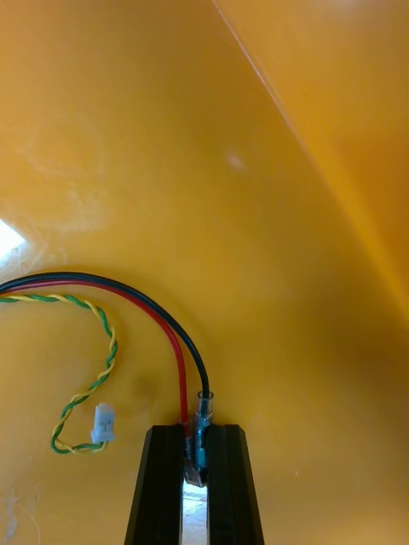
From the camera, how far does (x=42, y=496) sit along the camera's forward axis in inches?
4.26

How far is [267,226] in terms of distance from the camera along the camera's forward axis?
85 millimetres

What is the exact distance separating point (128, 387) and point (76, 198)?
55 millimetres

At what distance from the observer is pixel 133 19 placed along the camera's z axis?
75 mm

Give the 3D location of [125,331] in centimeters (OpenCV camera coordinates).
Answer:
(-2.0, 1.6, 9.3)

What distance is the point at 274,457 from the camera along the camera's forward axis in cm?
10.3

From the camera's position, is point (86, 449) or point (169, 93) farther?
point (86, 449)

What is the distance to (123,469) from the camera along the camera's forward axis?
105 millimetres

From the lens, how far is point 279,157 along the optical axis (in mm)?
82

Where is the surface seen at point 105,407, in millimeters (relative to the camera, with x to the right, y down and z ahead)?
(-27, 40, 99)

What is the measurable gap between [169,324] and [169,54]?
66mm

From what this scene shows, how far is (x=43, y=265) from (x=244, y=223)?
0.054 m

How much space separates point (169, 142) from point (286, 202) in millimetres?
32

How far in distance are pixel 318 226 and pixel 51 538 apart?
13.2cm

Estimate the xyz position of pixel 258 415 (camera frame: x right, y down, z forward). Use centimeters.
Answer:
(1.8, 4.3, 9.9)

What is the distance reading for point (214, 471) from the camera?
85mm

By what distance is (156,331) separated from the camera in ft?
0.305

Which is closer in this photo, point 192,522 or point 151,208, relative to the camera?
point 151,208

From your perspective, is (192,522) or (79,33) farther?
(192,522)

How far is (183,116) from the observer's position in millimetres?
80

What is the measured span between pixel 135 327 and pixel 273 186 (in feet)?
0.171
